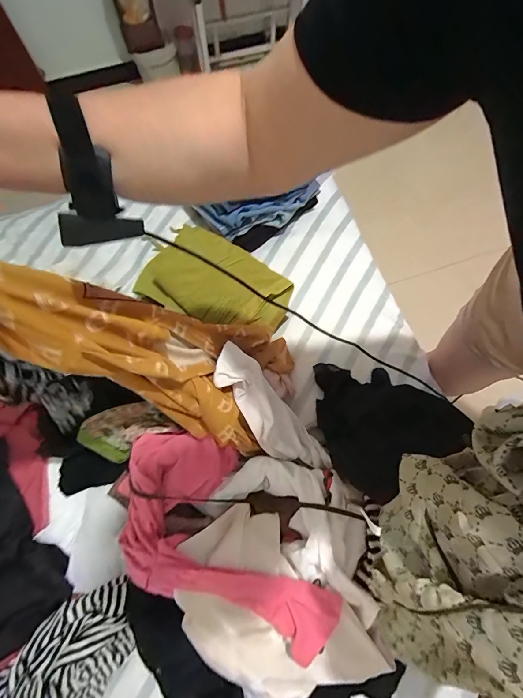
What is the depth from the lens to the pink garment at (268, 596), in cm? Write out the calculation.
Edges: (128, 495), (341, 598)
True size across the view ≈ 38.4 cm
Size in pixels = √((341 − 128)² + (598 − 495)²) = 237 px
Focal length ≈ 340 px
Depth = focal length × true size ÷ size in pixels = 340 × 38.4 ÷ 237 = 55.1 cm
